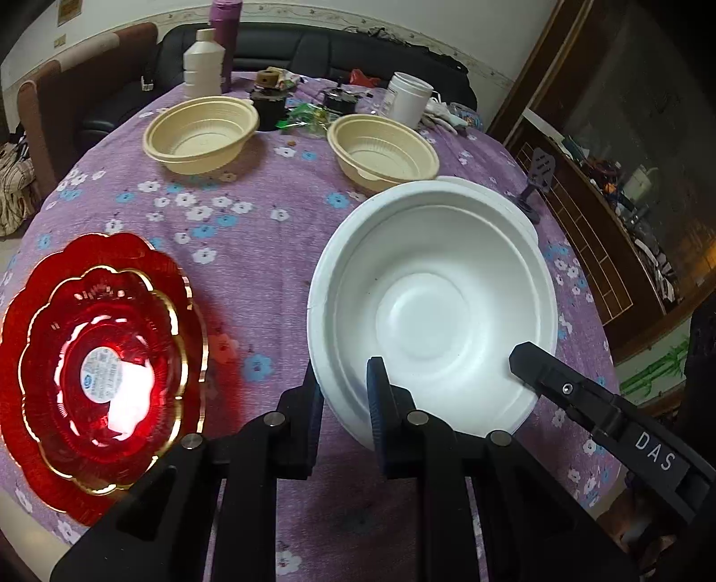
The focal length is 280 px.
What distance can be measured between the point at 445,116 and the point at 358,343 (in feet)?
2.05

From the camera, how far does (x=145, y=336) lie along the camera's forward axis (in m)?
0.16

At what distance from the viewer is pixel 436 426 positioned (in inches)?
2.88

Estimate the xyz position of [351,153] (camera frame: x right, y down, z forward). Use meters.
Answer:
(0.011, -0.196, 0.352)

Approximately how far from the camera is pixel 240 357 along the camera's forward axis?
185mm

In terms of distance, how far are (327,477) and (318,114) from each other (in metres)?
0.45

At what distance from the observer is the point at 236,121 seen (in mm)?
299

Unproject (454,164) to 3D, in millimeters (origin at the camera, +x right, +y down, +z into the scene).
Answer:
(203, -237, 439)

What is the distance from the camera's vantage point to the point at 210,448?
6.8 centimetres

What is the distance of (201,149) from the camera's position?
0.29 metres

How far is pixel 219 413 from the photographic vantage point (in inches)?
6.25

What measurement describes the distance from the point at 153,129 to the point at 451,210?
1.150 ft

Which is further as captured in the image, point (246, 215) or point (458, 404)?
point (246, 215)

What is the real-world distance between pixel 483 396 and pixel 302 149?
13.97 inches

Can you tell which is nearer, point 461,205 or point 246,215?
point 461,205

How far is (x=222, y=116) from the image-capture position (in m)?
0.30

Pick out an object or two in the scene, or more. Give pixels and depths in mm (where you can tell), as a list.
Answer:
- wooden sideboard (603,233)
- purple flask (225,27)
- white bottle (204,62)
- white jar (410,101): 419 mm
- white foam bowl (429,313): 154 mm
